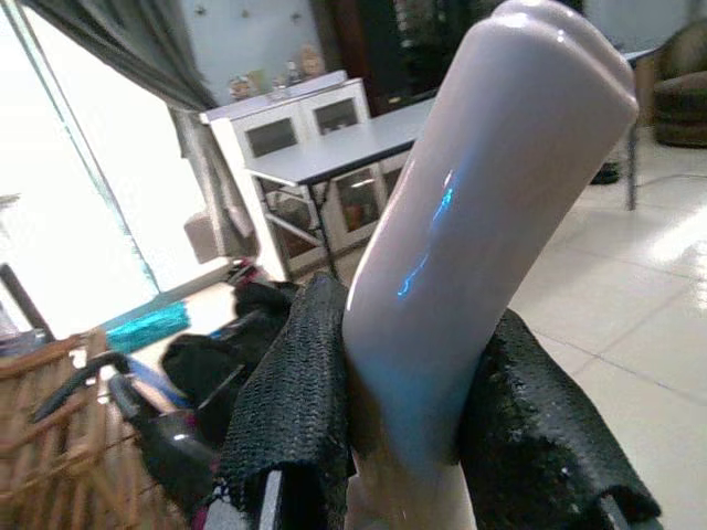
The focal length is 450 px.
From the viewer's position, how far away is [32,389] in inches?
39.87

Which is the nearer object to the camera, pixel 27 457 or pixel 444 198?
pixel 444 198

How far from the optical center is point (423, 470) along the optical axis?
7.4 cm

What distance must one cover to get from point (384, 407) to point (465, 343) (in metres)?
0.017

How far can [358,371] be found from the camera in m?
0.072

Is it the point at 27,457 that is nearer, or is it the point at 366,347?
the point at 366,347

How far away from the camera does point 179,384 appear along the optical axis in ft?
3.459

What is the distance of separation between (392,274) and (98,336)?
4.400 ft

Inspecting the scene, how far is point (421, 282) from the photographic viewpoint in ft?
0.215

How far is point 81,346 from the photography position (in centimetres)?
114.2

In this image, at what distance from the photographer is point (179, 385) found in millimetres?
1053

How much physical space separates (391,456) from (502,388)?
24 millimetres

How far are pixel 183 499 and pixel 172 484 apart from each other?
4.1 cm

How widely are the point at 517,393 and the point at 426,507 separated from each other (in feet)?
0.103

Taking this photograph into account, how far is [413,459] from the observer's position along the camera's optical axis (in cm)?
7.3

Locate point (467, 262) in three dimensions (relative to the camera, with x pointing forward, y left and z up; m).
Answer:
(0.064, -0.016, 0.000)

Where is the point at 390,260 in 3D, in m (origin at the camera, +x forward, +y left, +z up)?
(0.069, -0.006, 0.000)

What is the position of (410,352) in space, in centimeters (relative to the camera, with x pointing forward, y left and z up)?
(6.7, -0.9, -1.4)

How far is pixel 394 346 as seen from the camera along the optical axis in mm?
68

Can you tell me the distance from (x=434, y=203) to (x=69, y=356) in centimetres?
129.5
